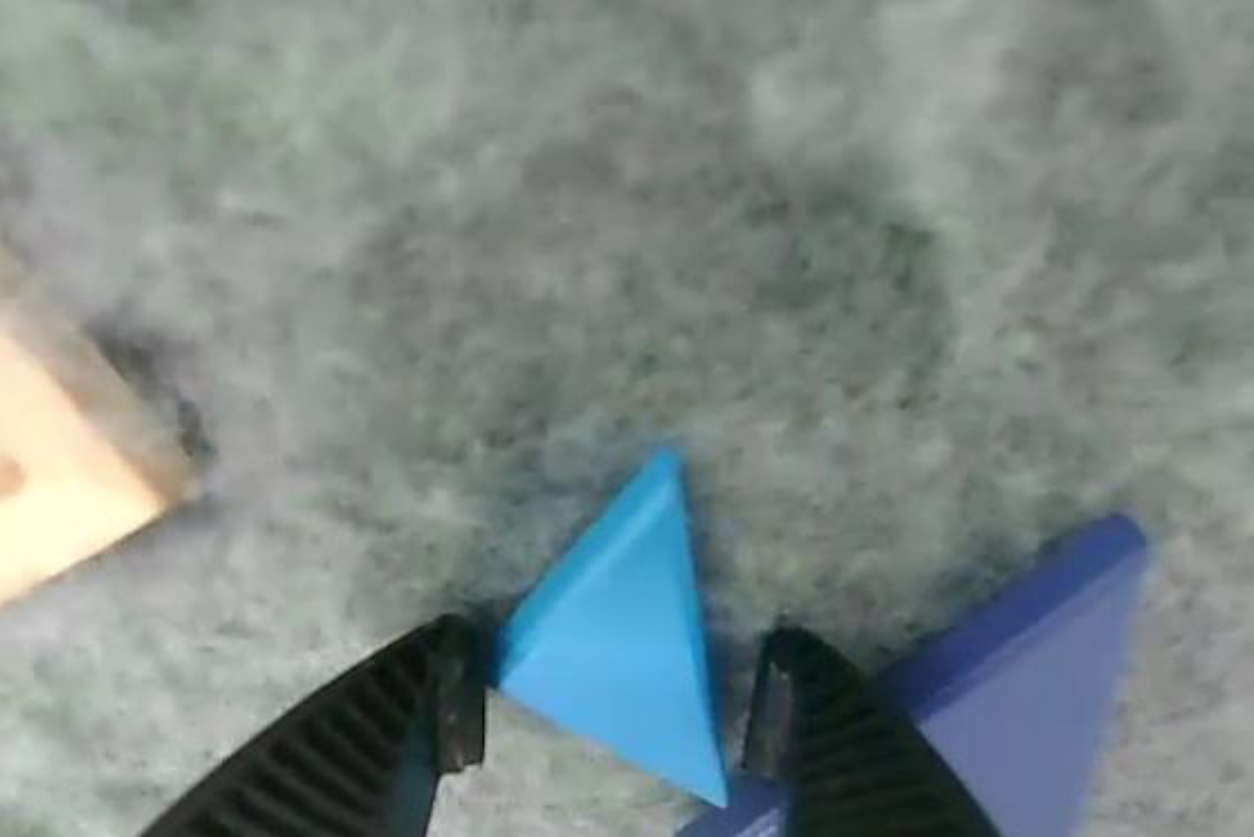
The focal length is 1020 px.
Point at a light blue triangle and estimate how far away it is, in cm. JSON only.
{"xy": [604, 645], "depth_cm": 10.8}
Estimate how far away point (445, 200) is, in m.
0.093
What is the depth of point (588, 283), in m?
0.096
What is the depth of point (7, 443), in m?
0.097
